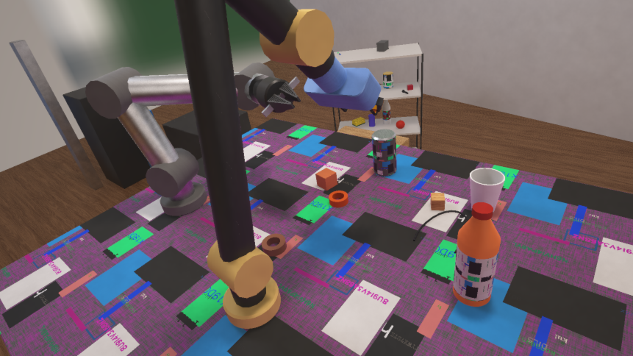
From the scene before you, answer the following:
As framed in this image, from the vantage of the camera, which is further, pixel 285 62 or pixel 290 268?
pixel 290 268

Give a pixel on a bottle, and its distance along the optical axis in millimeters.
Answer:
(476, 257), 585 millimeters

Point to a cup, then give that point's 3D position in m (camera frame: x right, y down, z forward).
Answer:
(484, 190), at (0.371, 0.027, 0.801)

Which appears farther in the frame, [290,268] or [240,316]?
[290,268]

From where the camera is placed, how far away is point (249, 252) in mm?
616

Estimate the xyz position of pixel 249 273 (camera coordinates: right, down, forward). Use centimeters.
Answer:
(-11.4, 16.4, 61.3)

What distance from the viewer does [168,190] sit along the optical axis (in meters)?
0.971

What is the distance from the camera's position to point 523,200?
869 mm

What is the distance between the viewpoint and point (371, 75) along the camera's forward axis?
643 millimetres

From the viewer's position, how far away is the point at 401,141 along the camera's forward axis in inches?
86.92

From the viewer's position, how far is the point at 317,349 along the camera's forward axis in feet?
2.021

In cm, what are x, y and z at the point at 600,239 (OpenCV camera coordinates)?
(57.6, 12.4, 73.7)

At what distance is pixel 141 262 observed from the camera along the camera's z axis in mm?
864

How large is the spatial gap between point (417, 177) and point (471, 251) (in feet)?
1.457

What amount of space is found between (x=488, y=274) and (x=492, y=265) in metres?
0.020

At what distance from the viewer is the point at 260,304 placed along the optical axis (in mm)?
670

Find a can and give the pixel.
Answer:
[384, 152]

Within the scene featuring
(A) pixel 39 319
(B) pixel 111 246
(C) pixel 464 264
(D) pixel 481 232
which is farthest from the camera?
(B) pixel 111 246

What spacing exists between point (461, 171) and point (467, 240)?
0.469 meters

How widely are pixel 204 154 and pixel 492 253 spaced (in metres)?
0.478
